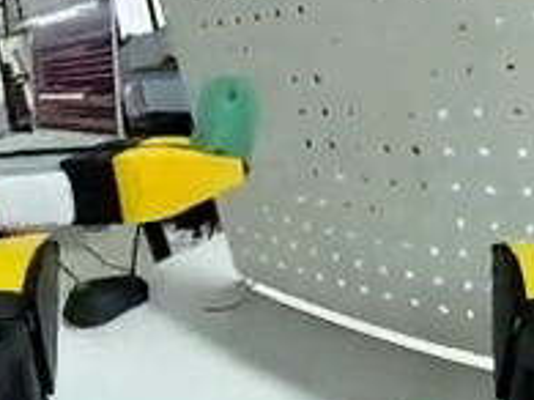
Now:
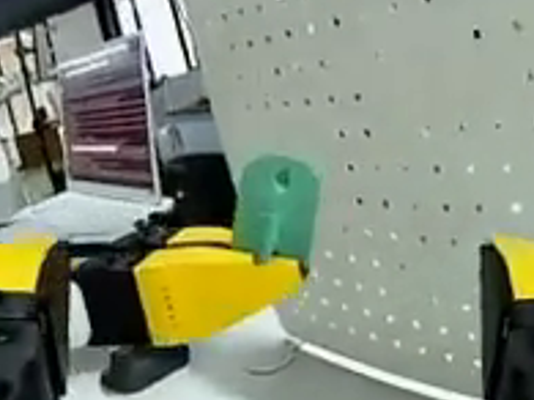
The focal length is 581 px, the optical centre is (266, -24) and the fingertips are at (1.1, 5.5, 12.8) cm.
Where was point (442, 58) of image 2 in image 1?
[404, 9]
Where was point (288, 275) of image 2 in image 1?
[232, 173]
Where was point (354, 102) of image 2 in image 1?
[316, 50]
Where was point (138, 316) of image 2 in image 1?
[113, 193]
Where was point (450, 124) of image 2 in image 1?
[413, 72]
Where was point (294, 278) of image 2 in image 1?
[236, 176]
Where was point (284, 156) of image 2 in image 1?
[235, 79]
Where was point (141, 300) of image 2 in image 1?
[116, 181]
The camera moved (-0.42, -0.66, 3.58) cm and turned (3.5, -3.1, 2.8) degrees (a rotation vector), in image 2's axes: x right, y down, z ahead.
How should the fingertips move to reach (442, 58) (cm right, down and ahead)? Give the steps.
In image 1: (404, 9)
Lens distortion: too large to triangulate
Estimated depth ≈ 31.8 cm
Right of the camera ≈ 10.0 cm
Down from the camera ≈ 4.7 cm
Offset = (right, down, depth) - fingertips = (10.0, 4.7, 31.8) - (1.1, 5.5, 12.8) = (8.9, -0.8, 19.0) cm
Between the fingers? no
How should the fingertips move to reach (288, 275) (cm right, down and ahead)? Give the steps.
In image 1: (232, 173)
Lens distortion: too large to triangulate
Estimated depth ≈ 15.6 cm
Right of the camera ≈ 0.7 cm
Down from the camera ≈ 8.9 cm
Offset = (right, down, depth) - fingertips = (0.7, 8.9, 15.6) - (1.1, 5.5, 12.8) = (-0.4, 3.4, 2.8) cm
Between the fingers? no
